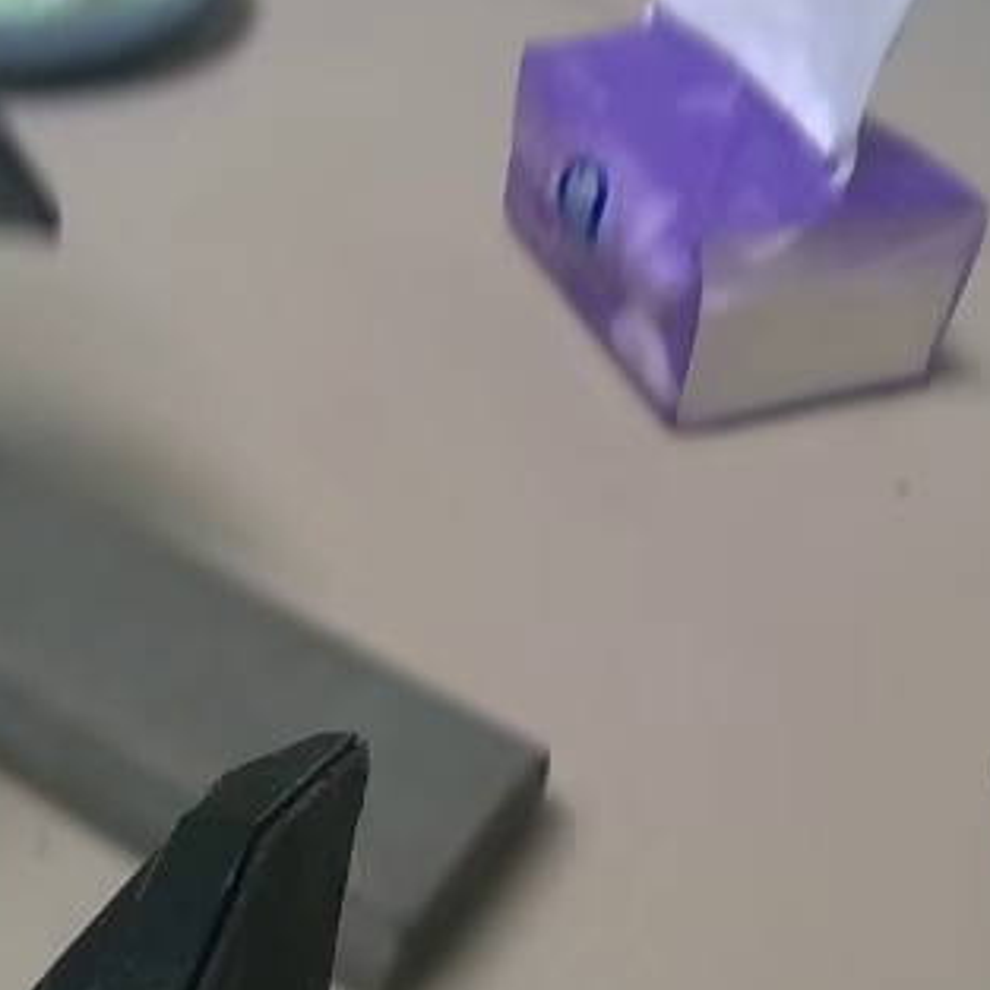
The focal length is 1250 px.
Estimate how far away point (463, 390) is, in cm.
35.4
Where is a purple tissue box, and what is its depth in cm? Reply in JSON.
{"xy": [748, 286], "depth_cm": 33.3}
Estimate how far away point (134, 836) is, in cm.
23.7
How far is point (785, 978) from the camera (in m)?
0.246
